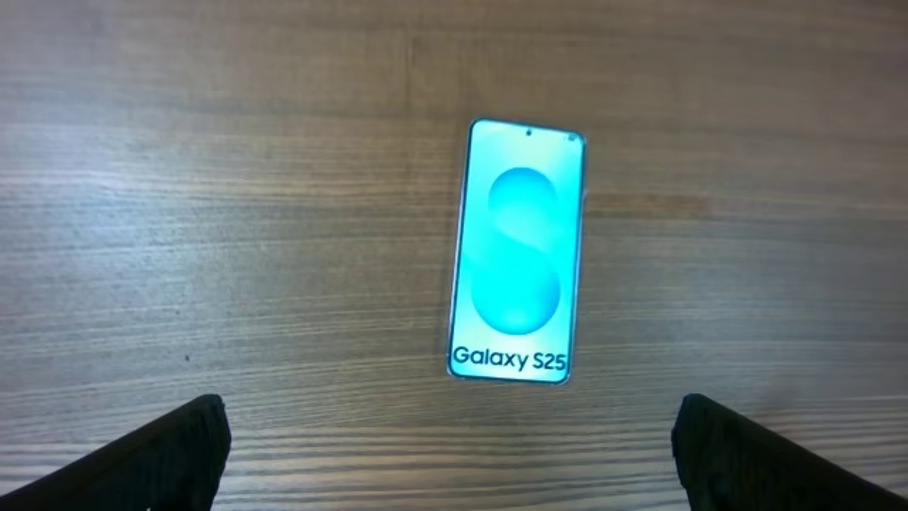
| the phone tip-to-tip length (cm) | 14 |
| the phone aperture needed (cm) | 7 |
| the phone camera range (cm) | 26 |
